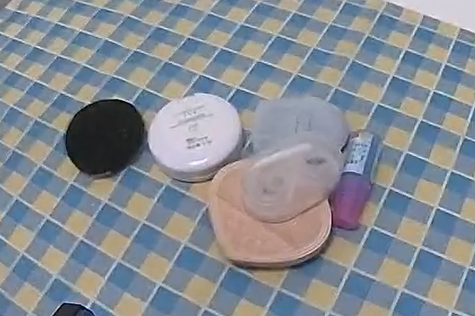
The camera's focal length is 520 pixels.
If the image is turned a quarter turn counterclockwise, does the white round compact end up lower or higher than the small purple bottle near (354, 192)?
Lower.
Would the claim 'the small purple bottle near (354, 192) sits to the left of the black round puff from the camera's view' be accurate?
No.
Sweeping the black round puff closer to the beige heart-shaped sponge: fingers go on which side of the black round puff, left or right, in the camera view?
Left.
